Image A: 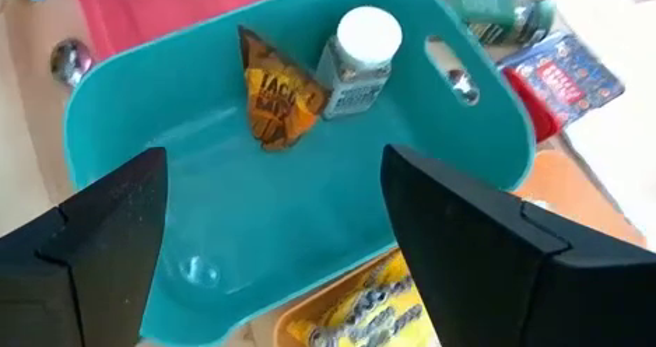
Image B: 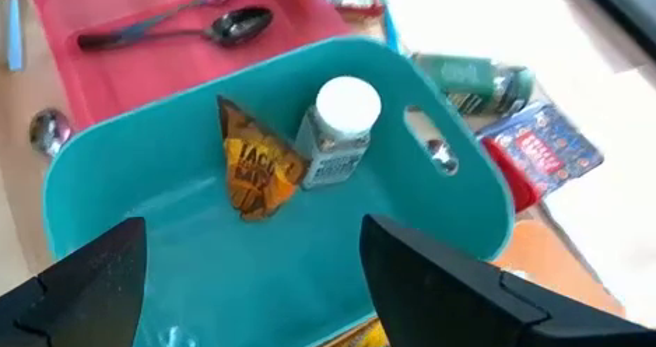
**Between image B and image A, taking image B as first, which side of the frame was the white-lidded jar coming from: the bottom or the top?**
the bottom

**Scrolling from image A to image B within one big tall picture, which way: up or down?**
up

